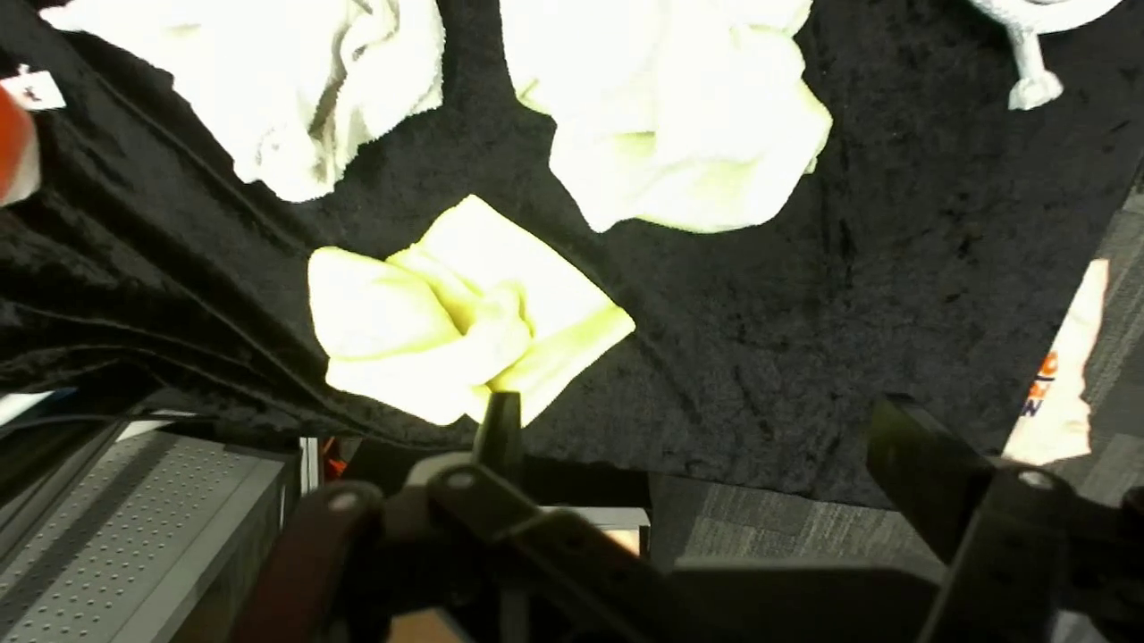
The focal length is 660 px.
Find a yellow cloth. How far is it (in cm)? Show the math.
Position in the image: (470, 318)
Edge pixels: (328, 369), (586, 279)
Span in pixels = √((586 - 328)² + (369 - 279)²) = 273 px
True span ≈ 16.4 cm
Distance from the camera = focal length · true span / span in pixels = 660 · 16.4 / 273 = 39.6 cm
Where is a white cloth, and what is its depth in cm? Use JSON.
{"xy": [665, 83], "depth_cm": 31.1}
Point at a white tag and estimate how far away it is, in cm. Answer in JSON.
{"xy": [33, 90], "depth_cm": 38.9}
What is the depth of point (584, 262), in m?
0.424
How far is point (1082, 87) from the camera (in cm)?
37.4
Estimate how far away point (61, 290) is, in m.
0.439
